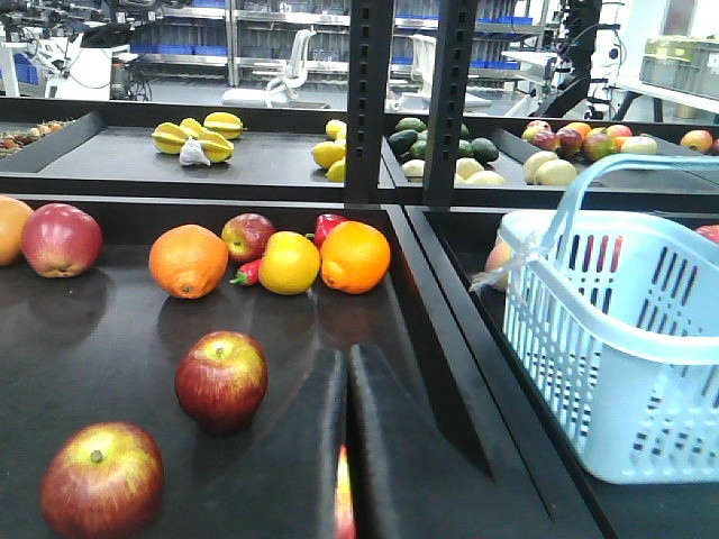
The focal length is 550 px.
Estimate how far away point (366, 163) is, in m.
0.861
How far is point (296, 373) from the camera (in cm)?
57.5
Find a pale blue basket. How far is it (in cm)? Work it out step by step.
Position in the image: (607, 383)
Edges: (599, 162), (599, 478)
Span in the image = 478 - 162 = 316 px
Actual span ≈ 25.5 cm
Depth = focal length · actual span / span in the image = 550 · 25.5 / 316 = 44.4 cm
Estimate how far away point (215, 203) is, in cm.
84.6
